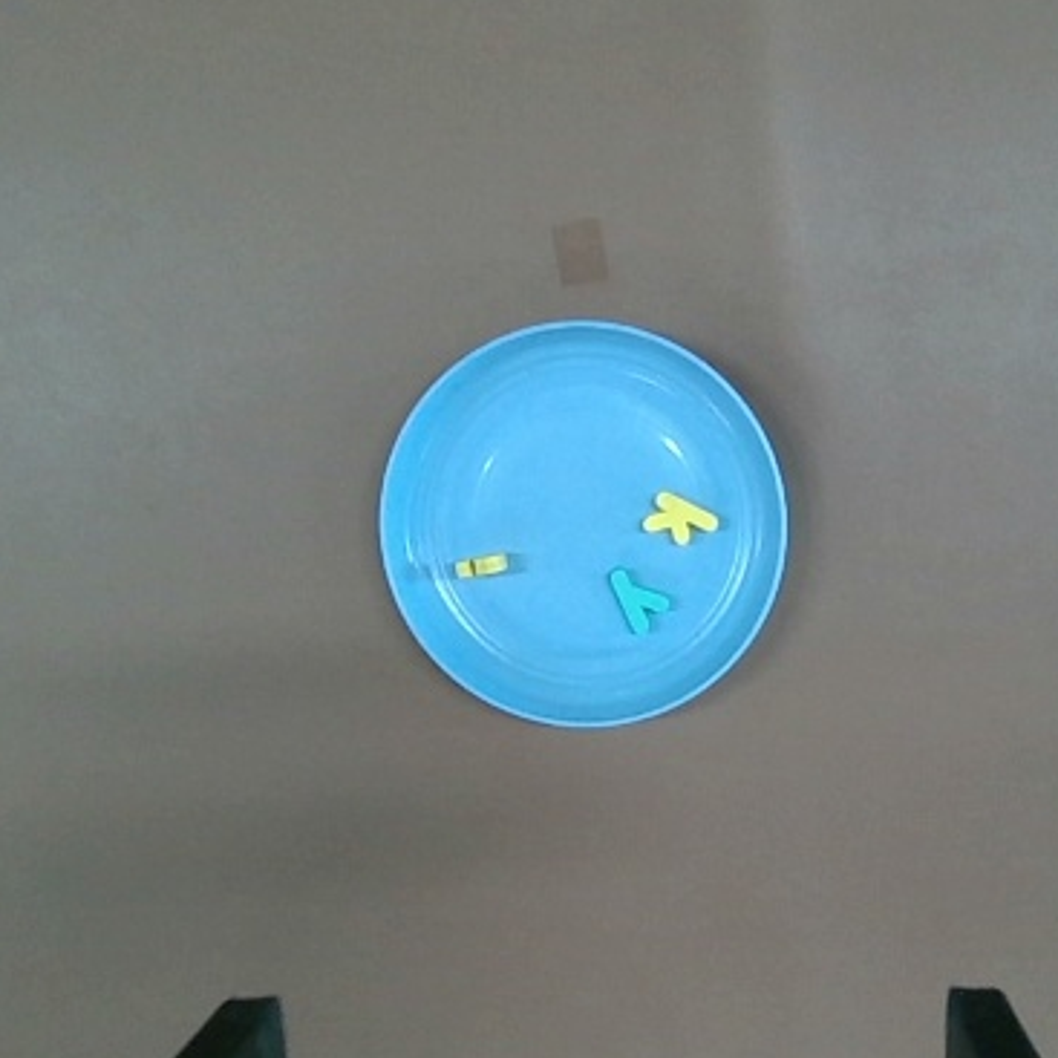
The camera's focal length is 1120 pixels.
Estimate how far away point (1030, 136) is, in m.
0.541
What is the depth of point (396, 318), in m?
0.550
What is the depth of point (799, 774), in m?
0.584
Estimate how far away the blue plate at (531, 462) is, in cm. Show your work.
True size ≈ 19.7 cm
Opposite edges: (379, 524), (785, 524)
Size in pixels = 785 - 379 = 406 px
Depth = focal length * true size / size in pixels = 1120 * 19.7 / 406 = 54.3 cm
